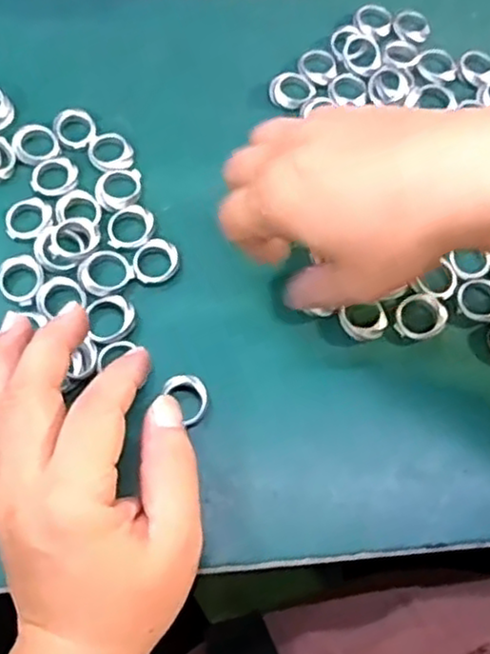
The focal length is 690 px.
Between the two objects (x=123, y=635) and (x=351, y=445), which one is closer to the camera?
(x=123, y=635)

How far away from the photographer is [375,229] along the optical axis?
25.3 cm

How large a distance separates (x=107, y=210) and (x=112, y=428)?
0.454ft

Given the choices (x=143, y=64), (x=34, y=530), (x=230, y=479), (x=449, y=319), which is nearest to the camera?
(x=34, y=530)

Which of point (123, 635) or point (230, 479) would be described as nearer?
point (123, 635)

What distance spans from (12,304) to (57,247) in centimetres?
3.4

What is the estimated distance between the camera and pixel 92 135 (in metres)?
0.366

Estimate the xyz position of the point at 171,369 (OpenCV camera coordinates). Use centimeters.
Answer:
(-3.5, 2.0, 32.6)

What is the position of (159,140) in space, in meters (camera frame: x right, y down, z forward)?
(-0.047, -0.101, 0.371)

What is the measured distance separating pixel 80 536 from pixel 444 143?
0.595ft

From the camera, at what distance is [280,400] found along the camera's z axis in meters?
0.331

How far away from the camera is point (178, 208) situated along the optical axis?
0.354m

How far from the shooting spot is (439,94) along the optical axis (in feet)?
1.295

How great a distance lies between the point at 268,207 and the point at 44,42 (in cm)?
20.5

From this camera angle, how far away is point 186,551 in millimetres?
257

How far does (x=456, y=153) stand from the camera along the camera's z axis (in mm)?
233

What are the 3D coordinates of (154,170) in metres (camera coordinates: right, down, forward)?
(-0.048, -0.083, 0.363)

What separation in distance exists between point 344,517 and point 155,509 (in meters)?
0.100

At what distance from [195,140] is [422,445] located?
0.648ft

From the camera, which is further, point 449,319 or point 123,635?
point 449,319

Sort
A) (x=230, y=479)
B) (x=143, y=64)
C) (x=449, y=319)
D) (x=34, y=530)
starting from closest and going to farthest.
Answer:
(x=34, y=530), (x=230, y=479), (x=449, y=319), (x=143, y=64)

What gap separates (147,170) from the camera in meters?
0.363

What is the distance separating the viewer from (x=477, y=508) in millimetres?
320
